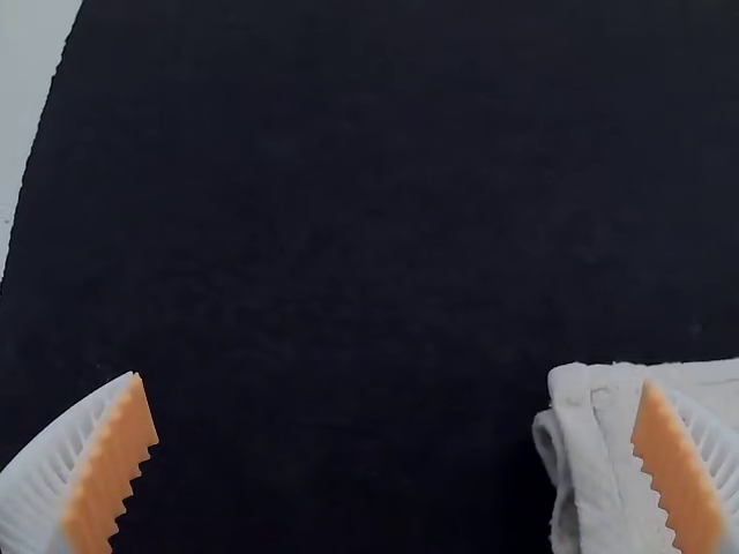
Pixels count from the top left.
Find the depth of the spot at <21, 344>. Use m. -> 0.207 m.
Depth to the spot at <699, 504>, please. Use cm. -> 7.1 cm.
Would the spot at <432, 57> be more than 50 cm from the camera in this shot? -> No.
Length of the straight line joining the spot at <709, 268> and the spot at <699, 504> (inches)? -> 8.6 in.
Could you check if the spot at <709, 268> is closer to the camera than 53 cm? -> Yes.
